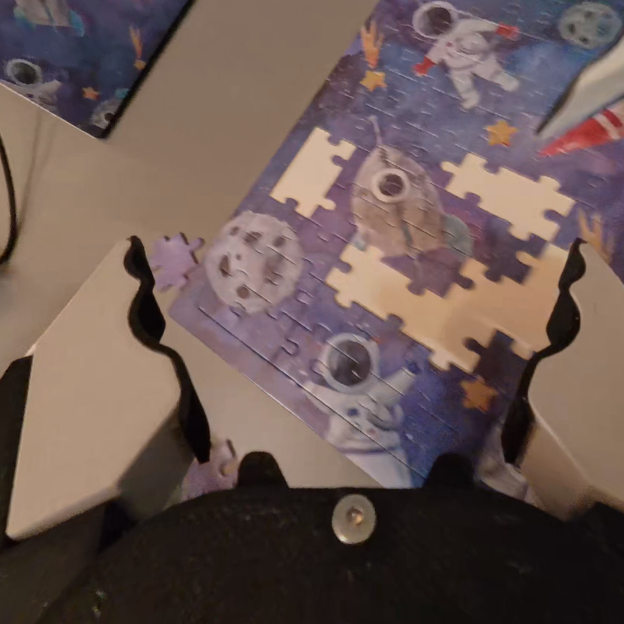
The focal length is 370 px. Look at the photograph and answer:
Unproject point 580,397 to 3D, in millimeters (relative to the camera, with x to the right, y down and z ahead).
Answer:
(51, 16, 67)

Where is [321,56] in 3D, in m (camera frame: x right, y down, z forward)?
(0.007, -0.173, 0.231)

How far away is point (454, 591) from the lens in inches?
1.85

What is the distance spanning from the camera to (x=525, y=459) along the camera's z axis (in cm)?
7.0

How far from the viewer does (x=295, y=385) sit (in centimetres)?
21.7

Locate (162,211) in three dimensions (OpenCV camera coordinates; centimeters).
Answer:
(-9.7, -7.0, 25.8)

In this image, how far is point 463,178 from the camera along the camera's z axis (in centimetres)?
19.5

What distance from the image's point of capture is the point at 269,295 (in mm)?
227

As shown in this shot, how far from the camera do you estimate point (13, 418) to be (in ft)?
0.25

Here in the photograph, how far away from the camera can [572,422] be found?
64mm

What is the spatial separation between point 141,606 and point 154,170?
0.27 metres

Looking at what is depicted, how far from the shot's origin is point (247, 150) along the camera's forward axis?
242 millimetres

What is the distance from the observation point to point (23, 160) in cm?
30.4

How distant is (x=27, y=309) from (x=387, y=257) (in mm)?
247
